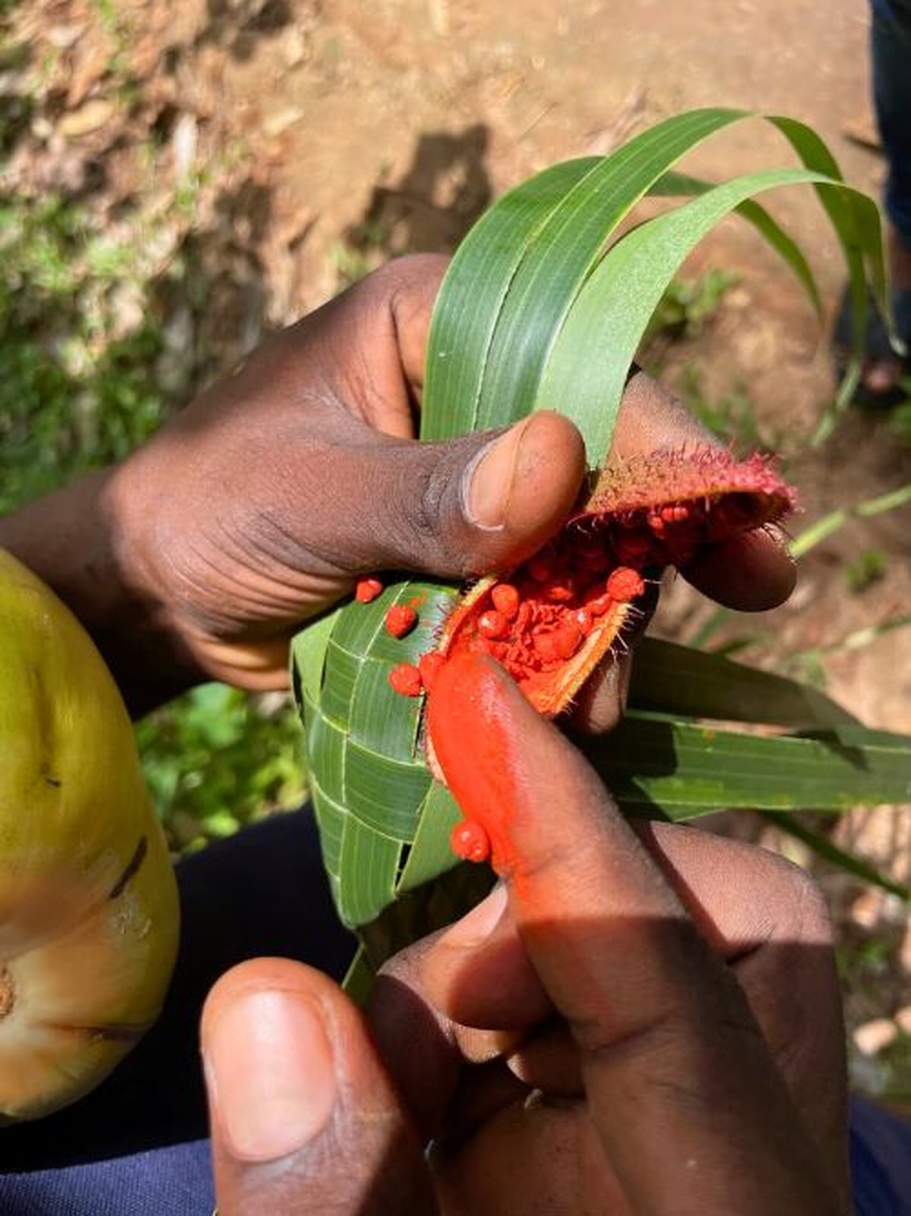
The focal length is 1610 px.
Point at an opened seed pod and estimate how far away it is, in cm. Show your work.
Pixel: (600, 578)
Edges: (425, 742), (757, 454)
Span in pixels = √((757 - 425)² + (742 - 454)²) = 440 px
True span ≈ 5.2 cm
Depth = focal length × true span / span in pixels = 1610 × 5.2 / 440 = 19.0 cm
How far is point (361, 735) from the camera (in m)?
0.21
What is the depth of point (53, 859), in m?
0.19
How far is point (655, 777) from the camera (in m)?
0.21
